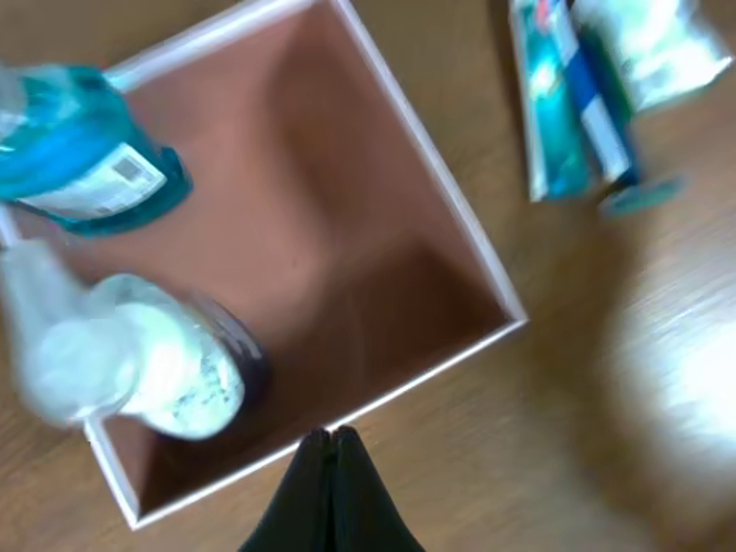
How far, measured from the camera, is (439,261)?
12.35 inches

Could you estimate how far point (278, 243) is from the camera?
312 millimetres

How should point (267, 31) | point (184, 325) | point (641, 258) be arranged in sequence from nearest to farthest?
point (184, 325) < point (267, 31) < point (641, 258)

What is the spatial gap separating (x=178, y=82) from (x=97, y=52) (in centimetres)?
12.1

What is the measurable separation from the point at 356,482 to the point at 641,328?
30.1 centimetres

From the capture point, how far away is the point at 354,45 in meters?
0.242

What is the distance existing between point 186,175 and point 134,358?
0.179 metres

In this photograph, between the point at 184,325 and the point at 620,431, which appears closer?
the point at 184,325

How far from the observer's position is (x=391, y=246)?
31.4 cm

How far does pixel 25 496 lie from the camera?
28.7 cm

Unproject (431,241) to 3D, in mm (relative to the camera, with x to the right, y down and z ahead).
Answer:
(39, -22, 315)

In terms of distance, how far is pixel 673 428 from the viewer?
31.2cm

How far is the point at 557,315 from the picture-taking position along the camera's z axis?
317mm

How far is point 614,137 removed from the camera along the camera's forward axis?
0.320 meters

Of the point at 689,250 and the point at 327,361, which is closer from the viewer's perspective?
the point at 327,361

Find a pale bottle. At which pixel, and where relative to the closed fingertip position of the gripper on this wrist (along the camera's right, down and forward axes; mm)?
[137, 361], offset (-68, -6, 62)

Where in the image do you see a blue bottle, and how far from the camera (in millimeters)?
(60, 154), 189 millimeters

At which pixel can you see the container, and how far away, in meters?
(436, 181), 0.240 meters

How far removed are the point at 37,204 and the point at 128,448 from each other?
12.3 cm

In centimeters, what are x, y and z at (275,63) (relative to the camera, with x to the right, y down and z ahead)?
(-5.3, -12.2, 28.2)
